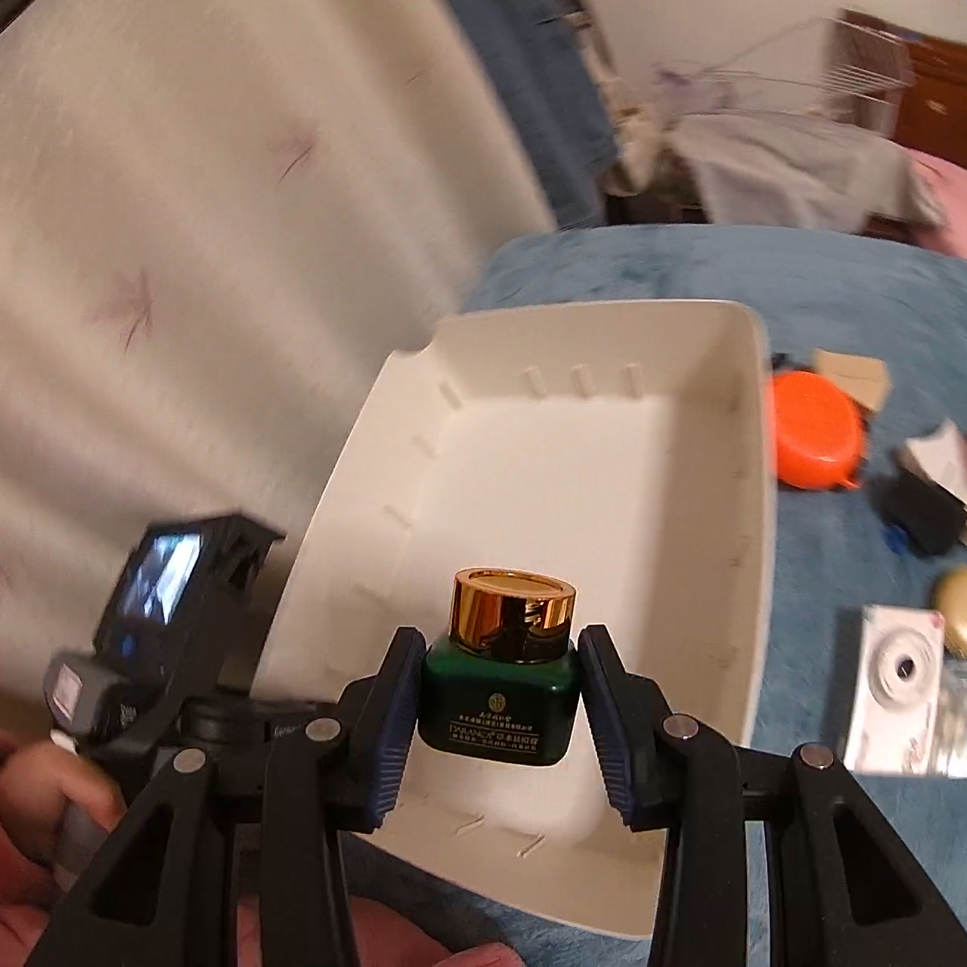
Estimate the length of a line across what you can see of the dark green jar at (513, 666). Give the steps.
Actual span ≈ 3.3 cm
Endpoints: (428, 652), (579, 678)
Span in the image = √((579 − 428)² + (678 − 652)²) = 153 px
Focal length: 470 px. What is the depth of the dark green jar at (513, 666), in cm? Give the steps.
Distance = focal length × actual span / span in the image = 470 × 3.3 / 153 = 10.1 cm
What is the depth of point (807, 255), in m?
0.34
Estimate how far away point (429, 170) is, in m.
0.42
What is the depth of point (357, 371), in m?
0.34
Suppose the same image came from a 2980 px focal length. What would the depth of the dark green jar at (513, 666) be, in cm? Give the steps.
Distance = focal length × actual span / span in the image = 2980 × 3.3 / 153 = 64.3 cm
